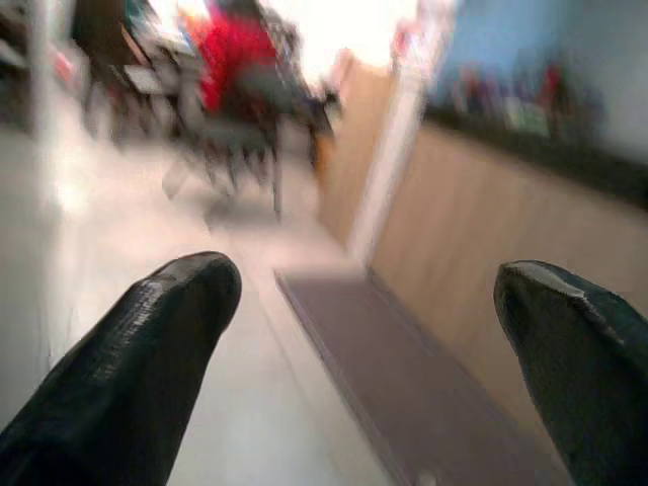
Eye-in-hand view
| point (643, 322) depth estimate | 2.8 in |
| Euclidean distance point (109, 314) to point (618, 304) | 3.5 in |
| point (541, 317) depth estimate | 3.3 in |
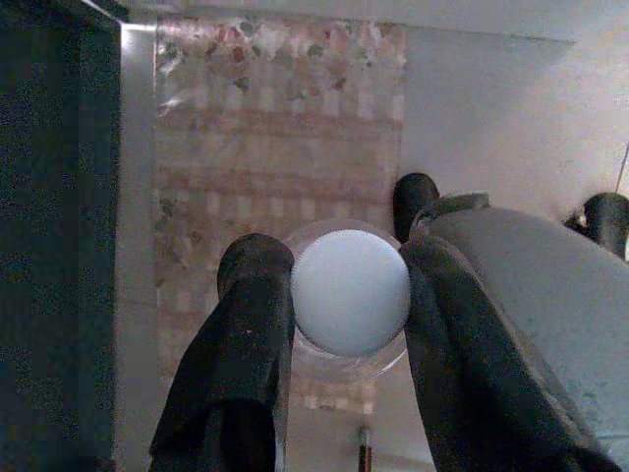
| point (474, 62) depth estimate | 22.8 in |
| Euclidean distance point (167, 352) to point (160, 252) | 7.2 in |
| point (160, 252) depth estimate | 26.9 in |
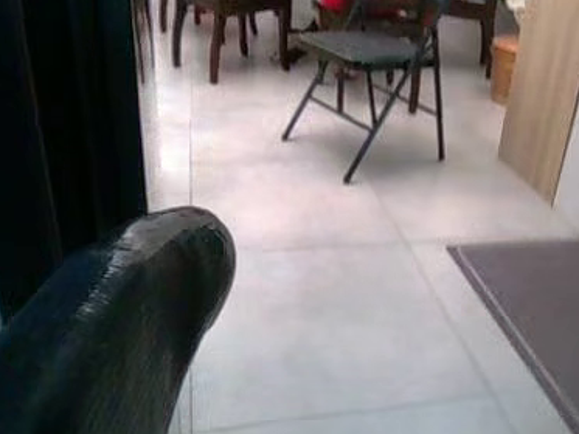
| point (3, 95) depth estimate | 9.2 in |
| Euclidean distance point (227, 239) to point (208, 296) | 0.6 in |
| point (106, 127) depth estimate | 10.9 in |
